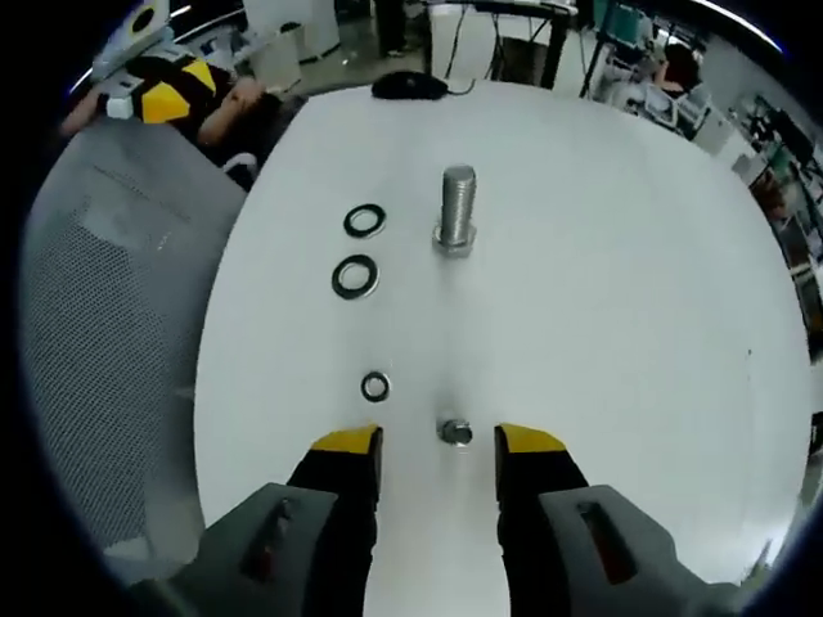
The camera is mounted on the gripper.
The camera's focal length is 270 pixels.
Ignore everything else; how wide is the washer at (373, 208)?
1.4 inches

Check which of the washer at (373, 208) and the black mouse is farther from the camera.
the black mouse

